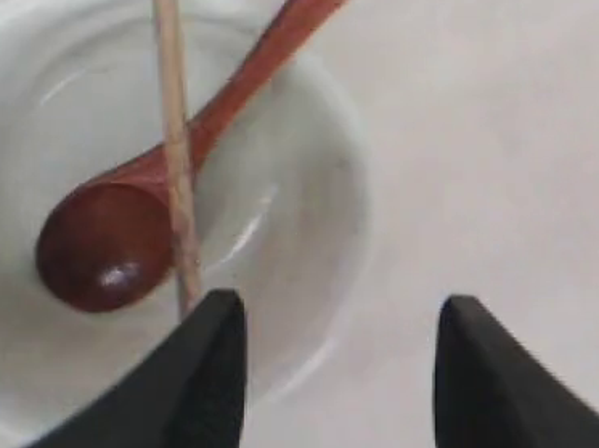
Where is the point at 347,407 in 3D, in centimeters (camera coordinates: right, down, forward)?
(1.7, 6.5, 28.9)

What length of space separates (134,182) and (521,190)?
0.131 meters

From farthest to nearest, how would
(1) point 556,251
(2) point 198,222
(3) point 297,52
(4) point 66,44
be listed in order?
(1) point 556,251 > (2) point 198,222 > (4) point 66,44 > (3) point 297,52

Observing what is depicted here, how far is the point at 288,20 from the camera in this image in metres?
0.182

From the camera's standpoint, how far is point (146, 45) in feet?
0.760

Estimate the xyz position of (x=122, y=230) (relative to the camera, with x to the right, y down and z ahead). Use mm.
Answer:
(-51, 2, 232)

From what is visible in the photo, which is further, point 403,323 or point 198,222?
point 403,323

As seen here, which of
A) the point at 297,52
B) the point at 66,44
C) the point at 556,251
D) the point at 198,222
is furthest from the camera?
the point at 556,251

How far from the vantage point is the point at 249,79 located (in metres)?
0.196

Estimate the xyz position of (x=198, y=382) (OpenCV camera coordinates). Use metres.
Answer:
(-0.011, 0.017, 0.089)

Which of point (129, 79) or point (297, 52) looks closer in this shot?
point (297, 52)

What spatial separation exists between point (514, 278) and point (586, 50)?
8.3 centimetres

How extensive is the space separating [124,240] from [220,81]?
54mm

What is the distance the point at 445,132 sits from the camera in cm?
26.0

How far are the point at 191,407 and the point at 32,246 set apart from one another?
17.4cm

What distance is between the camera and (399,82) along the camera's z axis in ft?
0.827

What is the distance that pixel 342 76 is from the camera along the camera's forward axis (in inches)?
9.80

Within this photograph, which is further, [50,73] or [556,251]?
[556,251]

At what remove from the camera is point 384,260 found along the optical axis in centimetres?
27.3

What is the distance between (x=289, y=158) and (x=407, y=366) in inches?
3.71

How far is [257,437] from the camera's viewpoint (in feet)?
0.943

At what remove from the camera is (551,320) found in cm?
28.9

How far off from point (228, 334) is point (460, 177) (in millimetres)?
177
